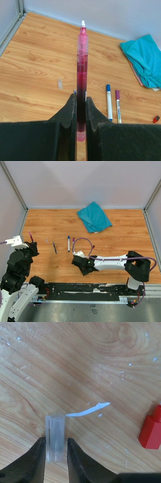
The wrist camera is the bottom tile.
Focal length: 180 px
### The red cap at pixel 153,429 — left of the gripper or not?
no

